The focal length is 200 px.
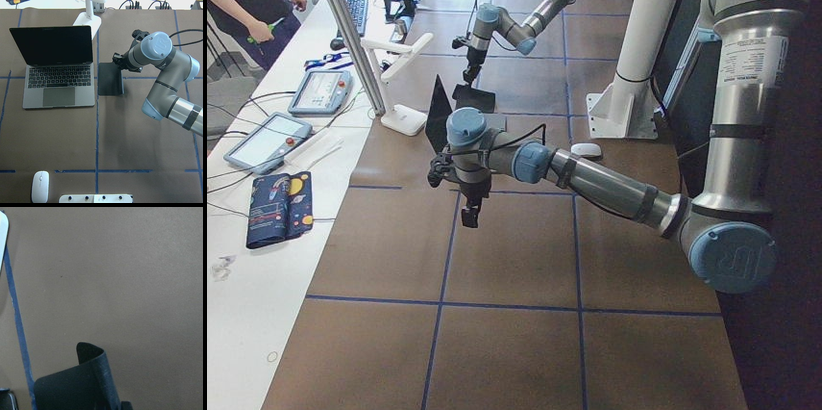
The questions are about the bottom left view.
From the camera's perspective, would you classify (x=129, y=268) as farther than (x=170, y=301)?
Yes

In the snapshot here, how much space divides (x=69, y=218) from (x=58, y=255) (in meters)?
0.05

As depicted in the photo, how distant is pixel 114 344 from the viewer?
20.5cm

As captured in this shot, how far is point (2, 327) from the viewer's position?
0.26 meters

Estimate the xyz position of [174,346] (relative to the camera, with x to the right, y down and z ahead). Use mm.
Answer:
(69, 36, 189)

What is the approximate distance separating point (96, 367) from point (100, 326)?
0.07 meters

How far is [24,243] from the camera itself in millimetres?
272

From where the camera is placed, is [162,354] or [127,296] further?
[127,296]

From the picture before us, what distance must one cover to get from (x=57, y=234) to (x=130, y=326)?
0.16 meters

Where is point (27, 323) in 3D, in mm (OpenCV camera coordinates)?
(-94, 18, 245)

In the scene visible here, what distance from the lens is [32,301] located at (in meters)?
0.25

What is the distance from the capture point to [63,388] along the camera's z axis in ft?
0.53

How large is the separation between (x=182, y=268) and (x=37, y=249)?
0.18 metres

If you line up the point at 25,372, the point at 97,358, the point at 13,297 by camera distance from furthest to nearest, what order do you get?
1. the point at 13,297
2. the point at 25,372
3. the point at 97,358

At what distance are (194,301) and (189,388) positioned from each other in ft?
0.27

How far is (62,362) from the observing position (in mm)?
220

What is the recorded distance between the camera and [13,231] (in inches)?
11.11

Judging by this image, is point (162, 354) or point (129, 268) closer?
point (162, 354)

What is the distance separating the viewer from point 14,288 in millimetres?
261

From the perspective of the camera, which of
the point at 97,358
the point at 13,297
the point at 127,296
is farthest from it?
the point at 13,297

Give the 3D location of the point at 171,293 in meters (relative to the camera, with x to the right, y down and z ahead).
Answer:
(0.071, -0.015, 0.199)

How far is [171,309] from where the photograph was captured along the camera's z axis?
196 mm
